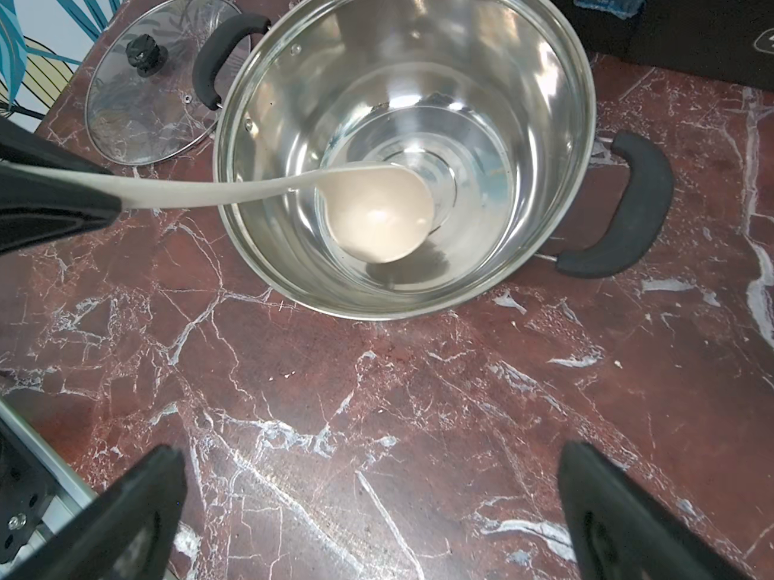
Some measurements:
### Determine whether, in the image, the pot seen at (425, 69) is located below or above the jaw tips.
In the image, the pot seen at (425, 69) is above the jaw tips.

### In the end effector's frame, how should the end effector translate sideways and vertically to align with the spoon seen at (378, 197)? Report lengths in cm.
The gripper should go 0.7 centimetres right and 2.4 centimetres down.

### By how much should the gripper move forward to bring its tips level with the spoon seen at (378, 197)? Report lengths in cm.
22.0 centimetres more.

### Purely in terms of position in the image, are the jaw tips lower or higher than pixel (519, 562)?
The jaw tips are higher in the image.

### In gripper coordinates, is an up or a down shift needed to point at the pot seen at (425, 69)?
In the gripper frame, pointing straight at the pot seen at (425, 69) requires the gripper to move up.

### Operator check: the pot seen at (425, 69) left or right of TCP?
Right, as far as I can tell.

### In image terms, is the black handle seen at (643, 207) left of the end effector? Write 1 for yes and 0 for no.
0

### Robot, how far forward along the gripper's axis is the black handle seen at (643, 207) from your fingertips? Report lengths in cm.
Estimated 12.8 centimetres.

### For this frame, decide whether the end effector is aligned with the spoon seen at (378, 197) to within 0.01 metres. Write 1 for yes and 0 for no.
0

